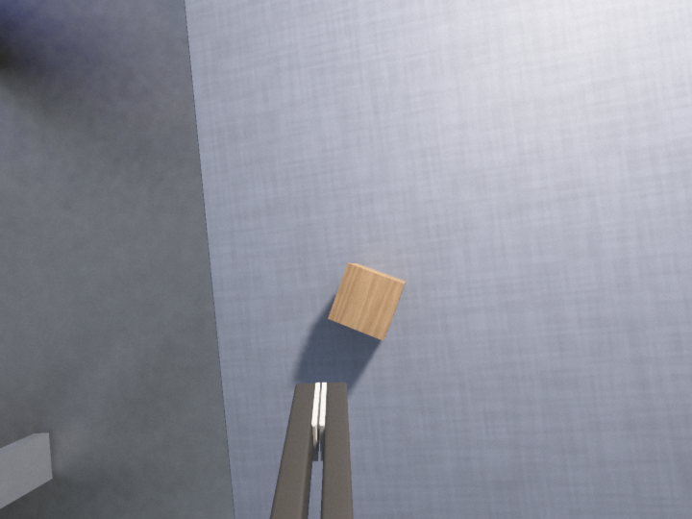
depth of the spot at pixel (427, 224)
In mm, please. A rough figure will do. Digits only. -> 343
From where this photo was taken, how far away is the spot at pixel (22, 303) in mm? A rough figure will do. Digits only. -> 1408
Say the depth of the block at (366, 300). In mm, please. A rough figure will do. Digits only. -> 303
Which one's nearer, the spot at pixel (520, 20) or the spot at pixel (49, 20)? -> spot at pixel (520, 20)
